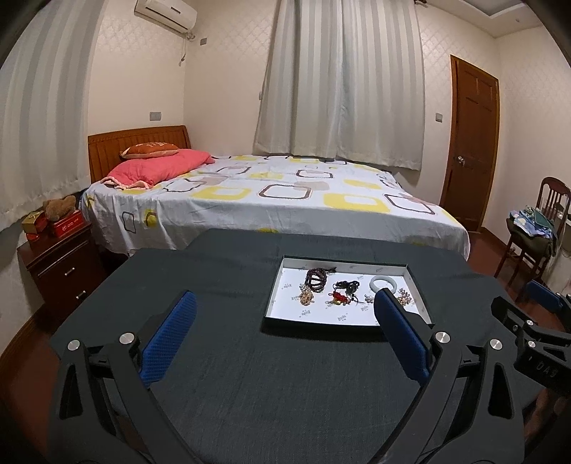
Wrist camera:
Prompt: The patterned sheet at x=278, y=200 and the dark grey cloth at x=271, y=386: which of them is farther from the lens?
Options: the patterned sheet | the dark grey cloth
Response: the patterned sheet

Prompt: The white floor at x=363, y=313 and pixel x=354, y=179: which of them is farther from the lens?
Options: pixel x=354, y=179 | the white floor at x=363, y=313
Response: pixel x=354, y=179

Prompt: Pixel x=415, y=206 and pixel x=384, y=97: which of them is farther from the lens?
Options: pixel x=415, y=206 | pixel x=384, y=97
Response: pixel x=384, y=97

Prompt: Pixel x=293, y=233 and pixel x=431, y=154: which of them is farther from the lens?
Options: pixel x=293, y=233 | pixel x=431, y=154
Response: pixel x=431, y=154

